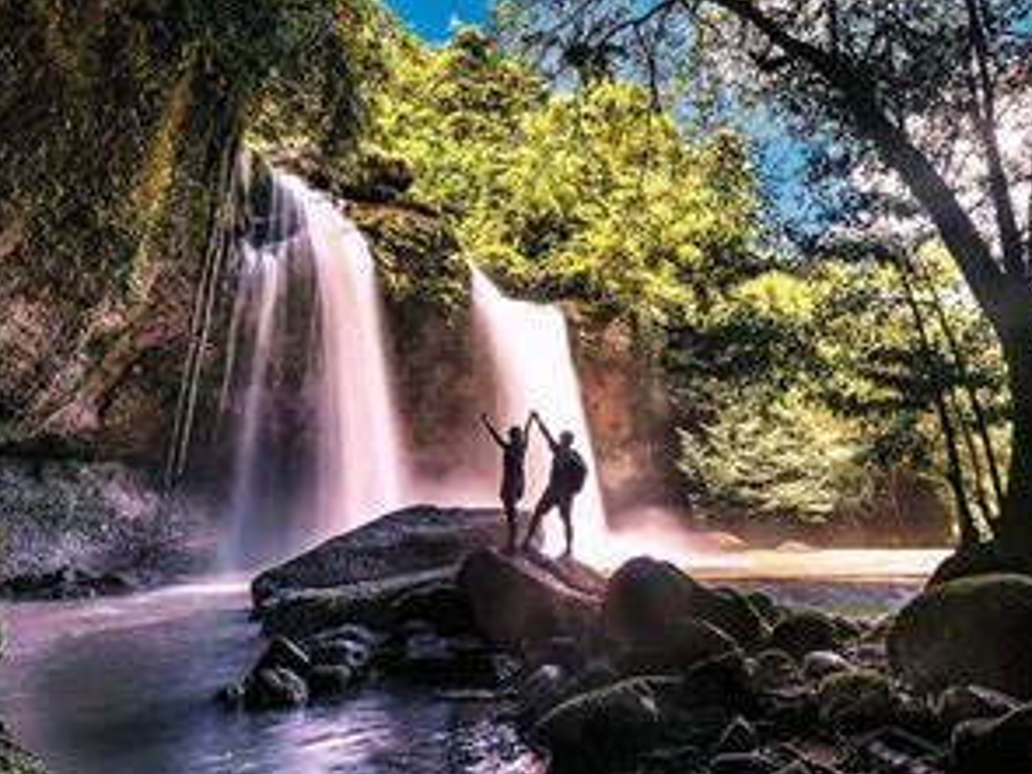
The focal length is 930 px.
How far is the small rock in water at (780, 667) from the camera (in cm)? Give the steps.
Edges: (750, 672), (802, 672)
Actual span ≈ 35.1 cm
Apparent span = 802 − 750 = 52 px
Distance = focal length × actual span / apparent span = 930 × 35.1 / 52 = 627.8 cm
